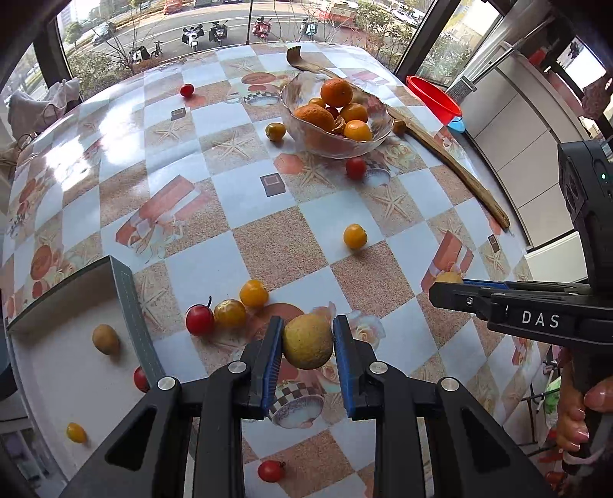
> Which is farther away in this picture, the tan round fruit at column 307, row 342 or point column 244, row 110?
point column 244, row 110
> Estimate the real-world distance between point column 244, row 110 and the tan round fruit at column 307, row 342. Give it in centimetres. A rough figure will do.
Roughly 28 centimetres in a straight line.
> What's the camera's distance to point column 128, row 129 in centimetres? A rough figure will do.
Maybe 21 centimetres.
